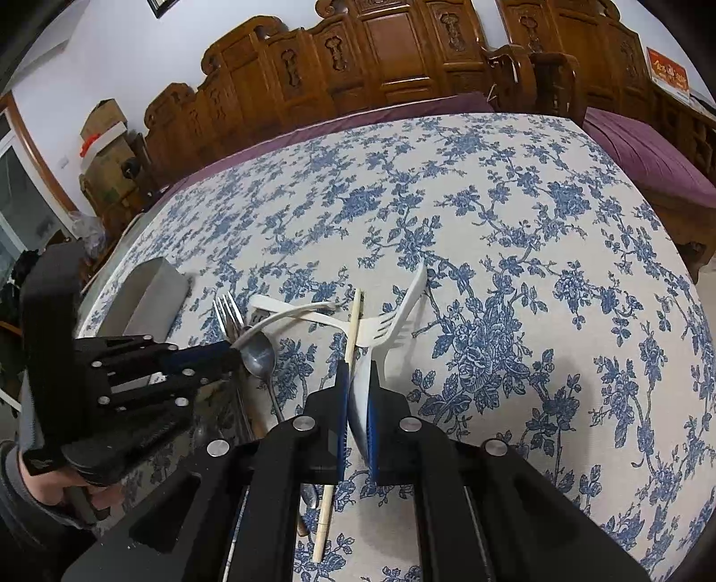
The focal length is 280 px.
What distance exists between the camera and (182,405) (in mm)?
124

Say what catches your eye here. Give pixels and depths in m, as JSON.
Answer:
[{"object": "grey box", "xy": [147, 295], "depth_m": 0.247}]

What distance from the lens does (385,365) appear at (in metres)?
0.175

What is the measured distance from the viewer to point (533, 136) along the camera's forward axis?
0.957ft

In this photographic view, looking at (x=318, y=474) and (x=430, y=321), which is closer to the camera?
(x=318, y=474)

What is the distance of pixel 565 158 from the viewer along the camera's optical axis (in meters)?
0.245

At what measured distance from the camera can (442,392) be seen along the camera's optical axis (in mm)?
152

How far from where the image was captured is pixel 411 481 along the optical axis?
0.210 feet

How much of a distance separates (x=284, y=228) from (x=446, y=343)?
0.232 m

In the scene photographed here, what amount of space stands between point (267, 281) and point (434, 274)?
0.158 metres

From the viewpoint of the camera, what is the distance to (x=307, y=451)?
0.070 metres

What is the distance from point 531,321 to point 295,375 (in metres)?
0.168

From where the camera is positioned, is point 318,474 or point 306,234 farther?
point 306,234

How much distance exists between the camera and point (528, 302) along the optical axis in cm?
16.5

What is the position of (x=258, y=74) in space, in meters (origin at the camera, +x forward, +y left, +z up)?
(0.907, 0.464, 1.078)

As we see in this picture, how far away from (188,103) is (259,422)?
1771 millimetres

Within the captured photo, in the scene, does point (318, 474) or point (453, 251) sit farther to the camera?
point (453, 251)

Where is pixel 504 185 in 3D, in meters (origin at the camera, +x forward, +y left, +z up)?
(0.243, -0.157, 0.124)
